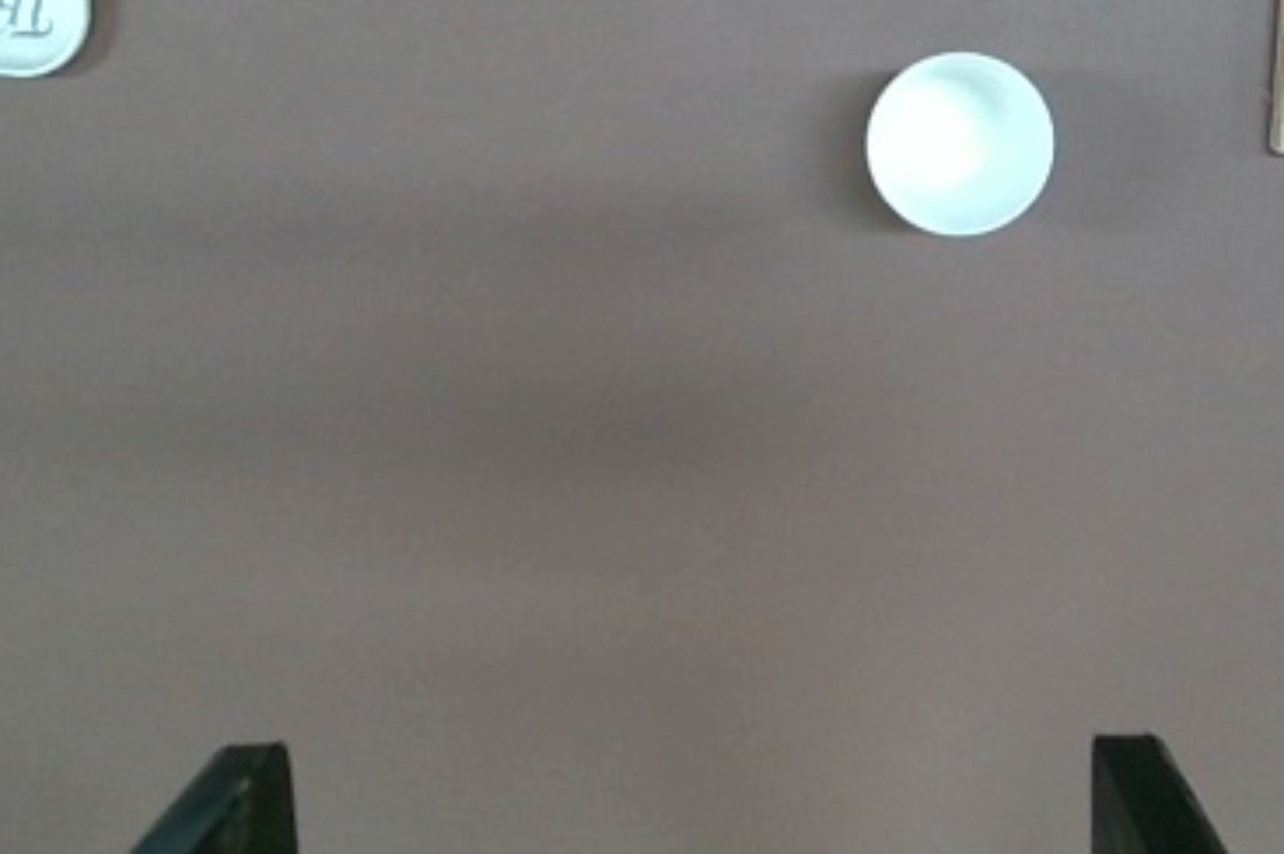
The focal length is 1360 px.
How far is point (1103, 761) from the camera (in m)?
0.146
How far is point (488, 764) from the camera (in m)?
0.716
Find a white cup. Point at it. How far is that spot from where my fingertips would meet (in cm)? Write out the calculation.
Where the fingertips would meet: at (691, 757), depth ~ 16.4 cm
White cup: at (963, 127), depth ~ 60.5 cm
Forward = object depth - fingertip depth = 60.5 - 16.4 = 44.1 cm
Right of the fingertips ~ 9.3 cm
Down from the fingertips ~ -12.1 cm
Total distance = sqrt(forward**2 + right**2 + down**2) = sqrt(44.1**2 + 9.3**2 + (-12.1)**2) = 46.7 cm
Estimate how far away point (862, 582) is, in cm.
68.6
